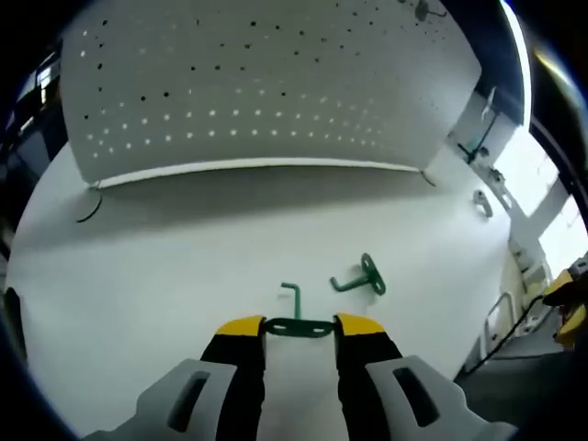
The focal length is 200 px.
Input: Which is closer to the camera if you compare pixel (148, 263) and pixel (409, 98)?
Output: pixel (148, 263)
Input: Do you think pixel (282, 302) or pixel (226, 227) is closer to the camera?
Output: pixel (282, 302)
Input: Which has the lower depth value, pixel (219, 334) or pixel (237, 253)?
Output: pixel (219, 334)
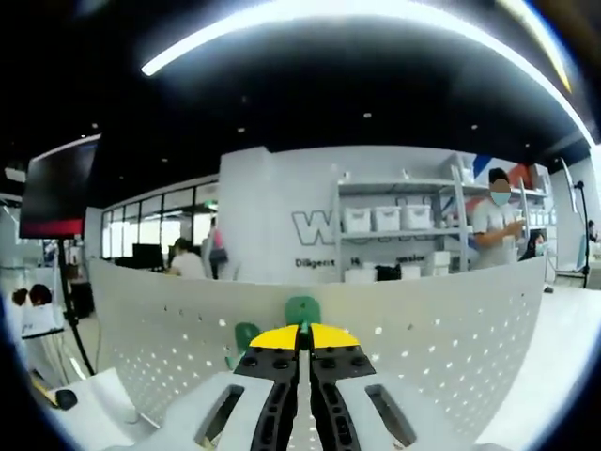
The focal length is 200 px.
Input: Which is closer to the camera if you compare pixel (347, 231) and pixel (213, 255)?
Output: pixel (347, 231)
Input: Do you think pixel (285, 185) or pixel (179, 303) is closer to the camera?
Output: pixel (179, 303)
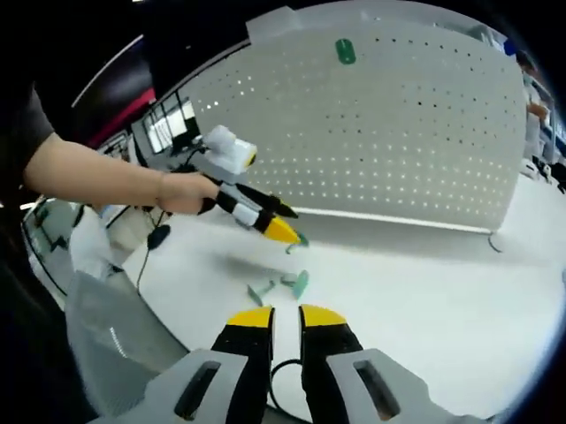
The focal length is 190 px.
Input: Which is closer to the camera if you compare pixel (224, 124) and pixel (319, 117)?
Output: pixel (319, 117)
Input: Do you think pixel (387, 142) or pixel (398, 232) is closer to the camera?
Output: pixel (387, 142)
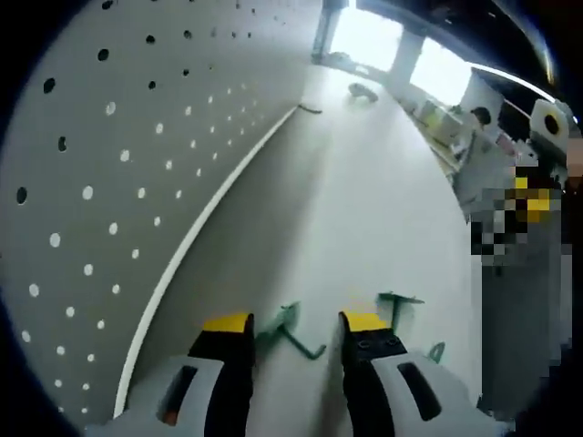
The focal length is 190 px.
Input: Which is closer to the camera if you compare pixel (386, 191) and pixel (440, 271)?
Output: pixel (440, 271)
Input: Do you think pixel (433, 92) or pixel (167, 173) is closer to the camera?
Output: pixel (167, 173)
